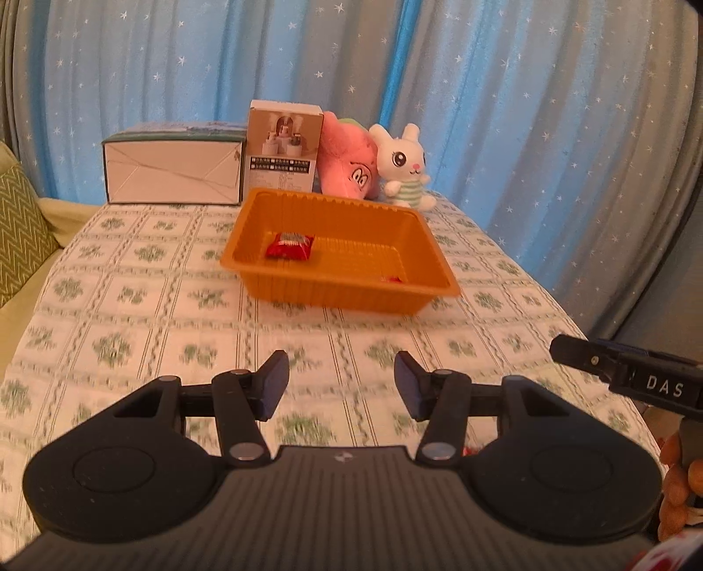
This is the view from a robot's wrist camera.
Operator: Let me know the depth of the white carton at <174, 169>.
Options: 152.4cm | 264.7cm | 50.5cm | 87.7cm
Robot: 50.5cm
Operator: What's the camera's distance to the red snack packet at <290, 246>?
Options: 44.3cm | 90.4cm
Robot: 44.3cm
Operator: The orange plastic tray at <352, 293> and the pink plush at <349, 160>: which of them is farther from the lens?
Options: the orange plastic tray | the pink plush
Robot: the pink plush
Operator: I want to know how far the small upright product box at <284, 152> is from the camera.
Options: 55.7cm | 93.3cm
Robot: 55.7cm
